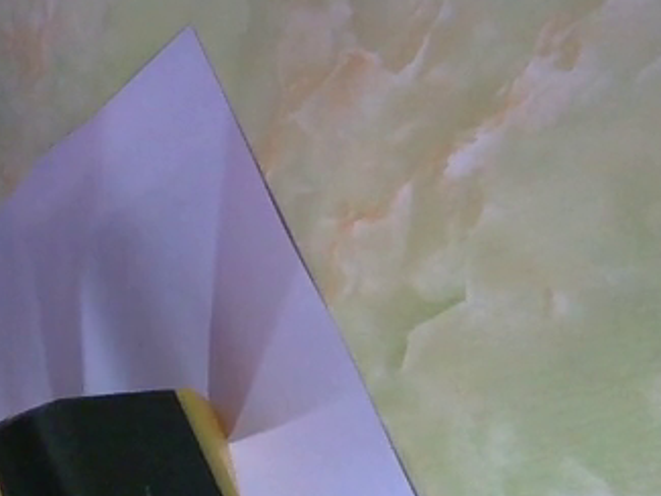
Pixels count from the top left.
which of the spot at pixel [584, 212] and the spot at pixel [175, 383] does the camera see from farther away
The spot at pixel [175, 383], by depth.
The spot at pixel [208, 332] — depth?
232 mm, roughly.
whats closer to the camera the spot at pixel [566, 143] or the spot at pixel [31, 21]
That would be the spot at pixel [566, 143].
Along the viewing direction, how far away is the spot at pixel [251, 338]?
It's roughly 222 mm from the lens.
